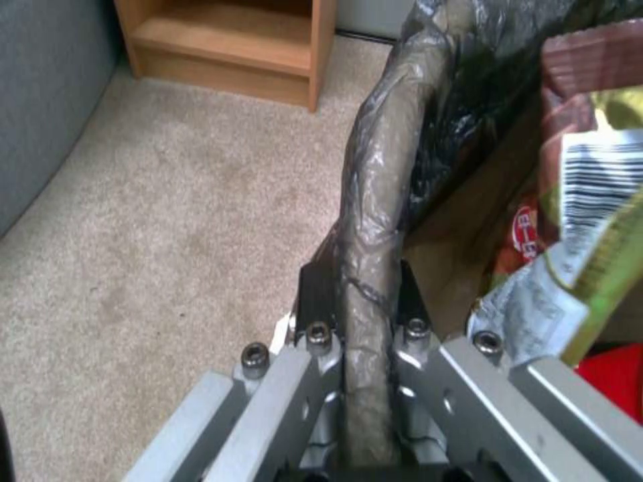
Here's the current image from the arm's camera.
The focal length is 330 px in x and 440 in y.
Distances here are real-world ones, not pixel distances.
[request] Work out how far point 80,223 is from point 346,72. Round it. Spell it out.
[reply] sixty-one centimetres
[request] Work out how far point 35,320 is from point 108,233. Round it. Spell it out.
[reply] twelve centimetres
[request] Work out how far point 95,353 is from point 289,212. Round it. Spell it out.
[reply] thirty centimetres
